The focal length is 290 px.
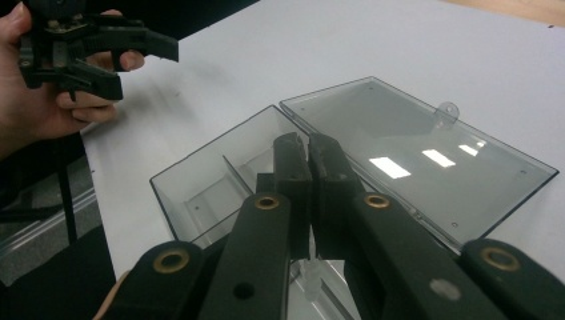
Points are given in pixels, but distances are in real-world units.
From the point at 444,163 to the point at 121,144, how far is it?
338 mm

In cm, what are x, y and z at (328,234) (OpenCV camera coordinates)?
(1.3, 2.1, 8.0)

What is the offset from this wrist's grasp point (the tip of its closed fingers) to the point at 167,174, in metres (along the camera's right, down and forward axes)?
(-0.102, 0.005, 0.122)

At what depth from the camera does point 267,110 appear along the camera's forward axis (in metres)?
0.26

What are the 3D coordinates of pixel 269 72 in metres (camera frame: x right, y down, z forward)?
(-0.015, -0.112, 0.371)

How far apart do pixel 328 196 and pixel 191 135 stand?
275 mm

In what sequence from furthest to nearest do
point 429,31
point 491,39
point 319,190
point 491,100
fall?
1. point 429,31
2. point 491,39
3. point 491,100
4. point 319,190

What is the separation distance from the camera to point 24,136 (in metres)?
0.32

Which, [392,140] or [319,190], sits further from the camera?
[392,140]

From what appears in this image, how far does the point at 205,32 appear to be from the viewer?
48.5cm

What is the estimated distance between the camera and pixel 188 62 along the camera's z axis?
0.43 metres

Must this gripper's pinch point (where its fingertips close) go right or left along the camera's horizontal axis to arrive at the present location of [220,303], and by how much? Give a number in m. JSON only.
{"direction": "left", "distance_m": 0.019}

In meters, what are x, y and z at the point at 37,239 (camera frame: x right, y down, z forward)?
(-0.967, 0.316, 1.140)

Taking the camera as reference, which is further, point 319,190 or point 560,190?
point 560,190

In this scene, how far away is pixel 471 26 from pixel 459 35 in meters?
0.03

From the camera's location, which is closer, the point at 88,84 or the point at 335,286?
the point at 335,286

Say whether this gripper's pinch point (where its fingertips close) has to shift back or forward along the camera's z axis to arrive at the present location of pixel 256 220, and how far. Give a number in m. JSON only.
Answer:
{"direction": "back", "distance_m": 0.046}

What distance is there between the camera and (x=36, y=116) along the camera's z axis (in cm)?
30.6

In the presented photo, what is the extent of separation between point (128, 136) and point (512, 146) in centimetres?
38.8

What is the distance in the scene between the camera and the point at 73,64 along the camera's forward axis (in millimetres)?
240

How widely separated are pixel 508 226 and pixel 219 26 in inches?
18.91

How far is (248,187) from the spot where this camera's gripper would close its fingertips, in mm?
147

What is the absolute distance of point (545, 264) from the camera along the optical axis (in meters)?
0.18

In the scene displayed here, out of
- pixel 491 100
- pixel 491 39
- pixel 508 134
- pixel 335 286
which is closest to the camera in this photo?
pixel 335 286

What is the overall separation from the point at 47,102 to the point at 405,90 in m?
0.38

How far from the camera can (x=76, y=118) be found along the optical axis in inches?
12.83

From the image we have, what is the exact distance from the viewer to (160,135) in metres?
0.34
